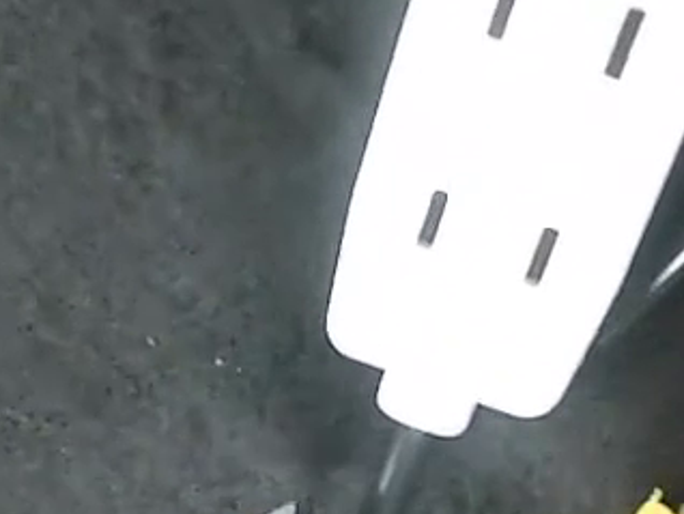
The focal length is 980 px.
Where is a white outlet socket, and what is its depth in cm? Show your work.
Pixel: (532, 155)
Endpoints: (370, 131), (649, 220)
Span in the image = √((649 - 370)² + (220 - 131)²) = 293 px
Real span ≈ 3.0 cm
Distance = focal length · real span / span in the image = 980 · 3.0 / 293 = 10.0 cm
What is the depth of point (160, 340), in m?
0.132
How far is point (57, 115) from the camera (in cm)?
12.5
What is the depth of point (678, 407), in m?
0.125
